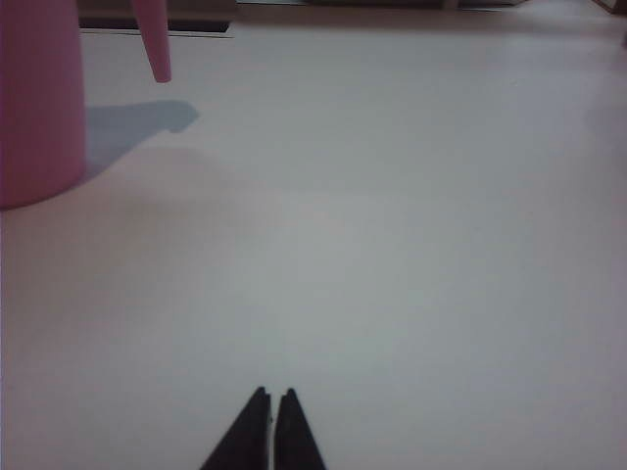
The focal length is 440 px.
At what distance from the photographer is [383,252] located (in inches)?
11.40

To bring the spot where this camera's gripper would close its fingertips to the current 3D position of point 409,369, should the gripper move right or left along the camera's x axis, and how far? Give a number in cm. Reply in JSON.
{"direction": "right", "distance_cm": 5.4}

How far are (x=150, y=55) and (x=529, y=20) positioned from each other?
0.58m

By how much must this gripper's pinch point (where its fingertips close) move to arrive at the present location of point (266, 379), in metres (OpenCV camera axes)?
(-0.017, 0.035, 0.124)

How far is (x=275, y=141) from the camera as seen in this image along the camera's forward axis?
0.39 meters

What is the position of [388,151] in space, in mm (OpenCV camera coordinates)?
(60, -71, 383)

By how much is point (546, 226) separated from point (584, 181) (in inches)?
3.01

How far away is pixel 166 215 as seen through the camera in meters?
0.31

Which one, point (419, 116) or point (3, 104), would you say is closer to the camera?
point (3, 104)

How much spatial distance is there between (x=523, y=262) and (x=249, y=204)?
18.9 centimetres

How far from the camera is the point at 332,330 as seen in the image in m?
0.24

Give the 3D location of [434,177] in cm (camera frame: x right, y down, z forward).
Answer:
(9.2, -4.5, 35.5)

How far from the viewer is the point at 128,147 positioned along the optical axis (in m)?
0.38

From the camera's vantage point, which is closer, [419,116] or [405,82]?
[419,116]

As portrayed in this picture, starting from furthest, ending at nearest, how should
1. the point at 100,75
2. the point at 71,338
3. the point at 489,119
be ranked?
the point at 100,75, the point at 489,119, the point at 71,338

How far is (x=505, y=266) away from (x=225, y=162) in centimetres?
22.5

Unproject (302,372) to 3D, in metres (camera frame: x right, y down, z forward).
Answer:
(-0.008, 0.070, 0.223)

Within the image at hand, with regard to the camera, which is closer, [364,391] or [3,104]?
[364,391]

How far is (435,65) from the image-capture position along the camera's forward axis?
53.0 centimetres

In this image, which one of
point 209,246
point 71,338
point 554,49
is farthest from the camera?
point 554,49

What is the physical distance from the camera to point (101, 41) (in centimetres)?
56.2

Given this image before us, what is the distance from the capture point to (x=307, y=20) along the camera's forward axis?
2.119 ft

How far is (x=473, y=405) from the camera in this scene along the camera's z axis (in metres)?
0.21

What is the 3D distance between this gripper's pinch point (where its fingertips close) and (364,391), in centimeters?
13.1

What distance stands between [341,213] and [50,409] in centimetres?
20.3

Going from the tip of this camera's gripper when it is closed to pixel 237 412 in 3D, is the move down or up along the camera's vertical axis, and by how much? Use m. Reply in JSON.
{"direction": "down", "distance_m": 0.046}

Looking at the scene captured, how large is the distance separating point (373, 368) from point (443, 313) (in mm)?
56
